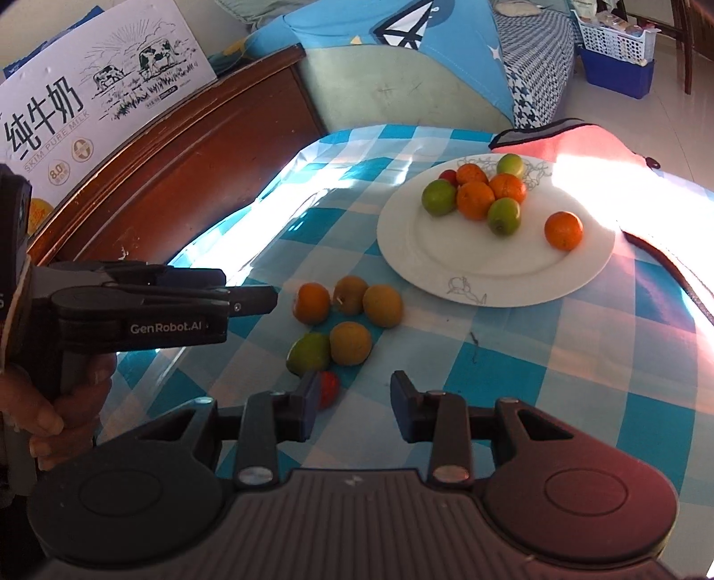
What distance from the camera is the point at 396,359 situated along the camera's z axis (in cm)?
21.3

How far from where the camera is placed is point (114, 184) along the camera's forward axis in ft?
0.932

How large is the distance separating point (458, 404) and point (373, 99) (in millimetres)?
487

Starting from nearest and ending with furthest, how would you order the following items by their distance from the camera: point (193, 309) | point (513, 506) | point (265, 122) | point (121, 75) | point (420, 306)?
point (513, 506) → point (193, 309) → point (420, 306) → point (121, 75) → point (265, 122)

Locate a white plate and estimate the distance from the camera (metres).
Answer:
(446, 271), 0.232 metres

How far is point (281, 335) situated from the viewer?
10.41 inches

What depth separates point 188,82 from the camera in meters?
0.358

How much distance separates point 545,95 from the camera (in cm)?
55.6

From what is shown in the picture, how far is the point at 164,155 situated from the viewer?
0.332 m

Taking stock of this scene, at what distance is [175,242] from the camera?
15.14 inches

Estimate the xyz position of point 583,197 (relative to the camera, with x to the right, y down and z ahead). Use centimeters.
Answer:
(20.2, -9.0, 23.0)

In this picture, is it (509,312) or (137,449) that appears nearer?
(137,449)

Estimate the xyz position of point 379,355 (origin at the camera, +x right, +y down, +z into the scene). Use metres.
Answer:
(0.018, 0.037, 0.220)

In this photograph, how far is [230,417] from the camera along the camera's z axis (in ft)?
0.287

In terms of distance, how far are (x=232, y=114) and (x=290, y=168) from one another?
5.24 inches

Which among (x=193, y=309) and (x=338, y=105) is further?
(x=338, y=105)

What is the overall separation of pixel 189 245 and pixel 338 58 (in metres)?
0.351

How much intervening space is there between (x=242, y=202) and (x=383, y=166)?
0.210 meters
